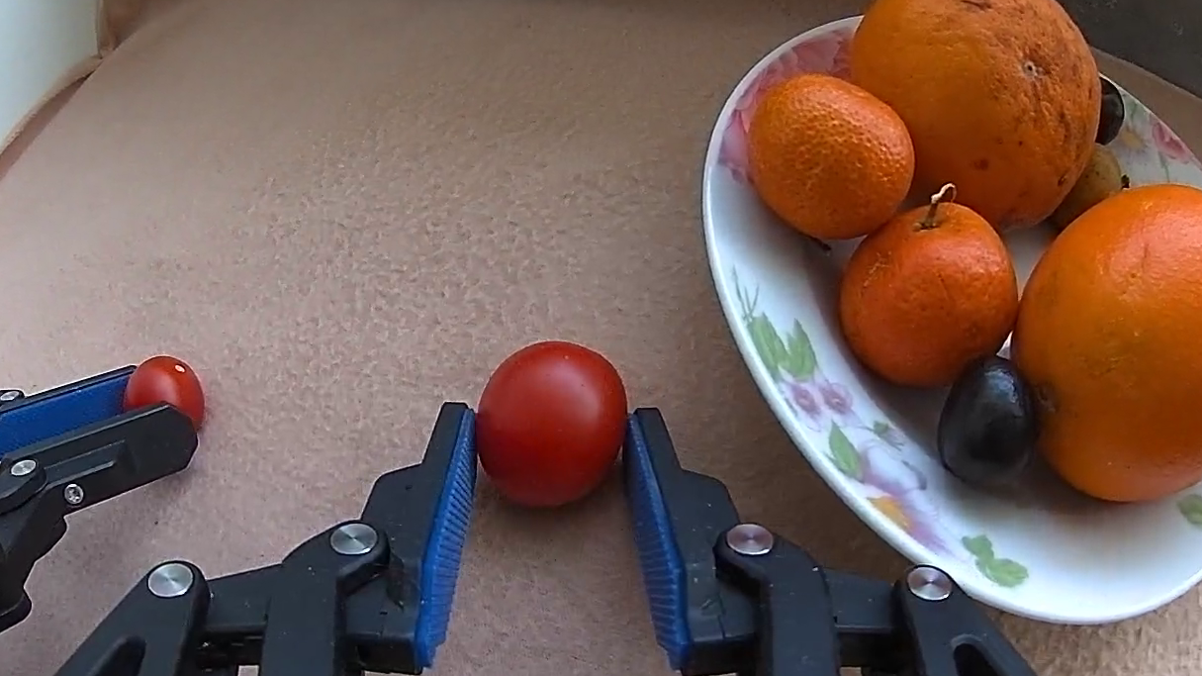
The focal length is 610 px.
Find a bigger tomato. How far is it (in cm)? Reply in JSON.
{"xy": [551, 411], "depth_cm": 11.0}
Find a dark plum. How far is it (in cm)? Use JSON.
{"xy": [991, 415], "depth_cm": 8.4}
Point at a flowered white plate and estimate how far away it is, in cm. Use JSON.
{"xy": [1024, 549], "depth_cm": 7.6}
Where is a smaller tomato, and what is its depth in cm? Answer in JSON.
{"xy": [161, 379], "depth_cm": 14.0}
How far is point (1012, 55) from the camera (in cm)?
9.9
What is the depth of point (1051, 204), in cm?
11.0
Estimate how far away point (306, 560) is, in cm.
7.2
